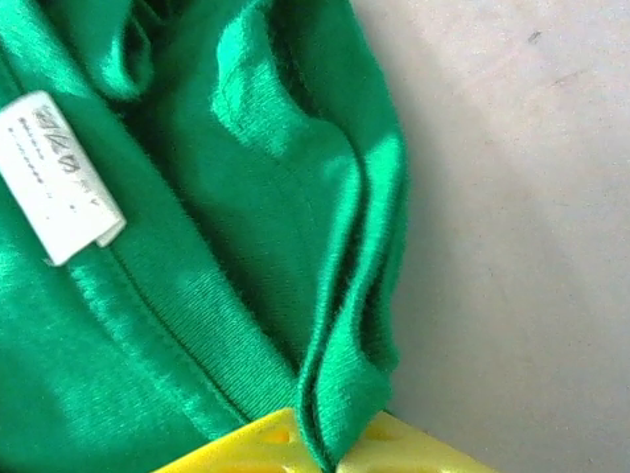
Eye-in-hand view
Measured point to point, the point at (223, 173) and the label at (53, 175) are 3.2 cm apart.
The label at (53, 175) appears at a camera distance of 9.7 cm.
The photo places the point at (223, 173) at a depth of 9.7 cm.
